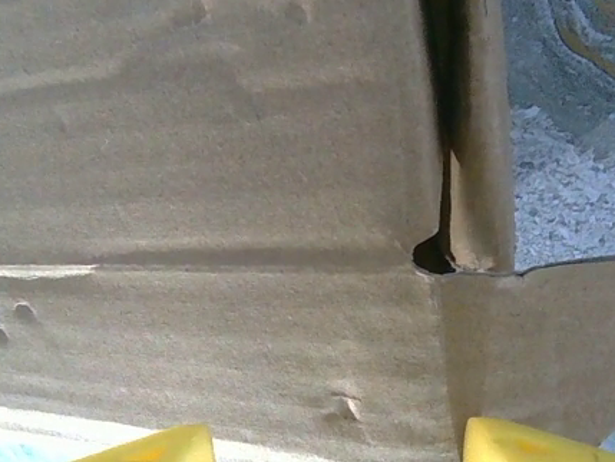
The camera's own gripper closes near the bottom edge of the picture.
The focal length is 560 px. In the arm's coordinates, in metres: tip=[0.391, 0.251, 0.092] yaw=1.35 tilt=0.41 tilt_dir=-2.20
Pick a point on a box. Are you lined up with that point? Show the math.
Box: pixel (192, 162)
Going straight down, the gripper lands at: (347, 434)
Error right in the image ≈ -0.030 m
Error up in the image ≈ 0.046 m
Image right, in the arm's axes = (cos(yaw), sin(yaw)) = (cos(1.35), sin(1.35)) = (0.219, 0.976)
Image up, in the arm's axes = (-sin(yaw), cos(yaw)) = (-0.976, 0.219)
Move = error right × image right + error up × image up = -0.030 × (0.219, 0.976) + 0.046 × (-0.976, 0.219) = (-0.051, -0.019) m
Target = tip + move = (0.391, 0.251) + (-0.051, -0.019) = (0.340, 0.232) m
Distance to move = √((-0.051)² + (-0.019)²) = 0.054 m
Lined up (within 0.02 m)? 0.054 ≥ 0.02, so no
